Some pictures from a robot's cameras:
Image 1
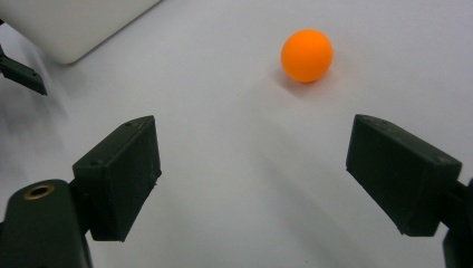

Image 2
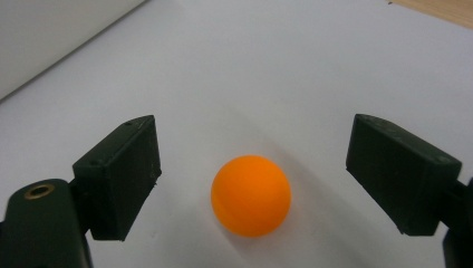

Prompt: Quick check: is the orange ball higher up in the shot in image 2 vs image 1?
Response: No.

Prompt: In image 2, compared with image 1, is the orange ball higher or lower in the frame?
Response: Lower.

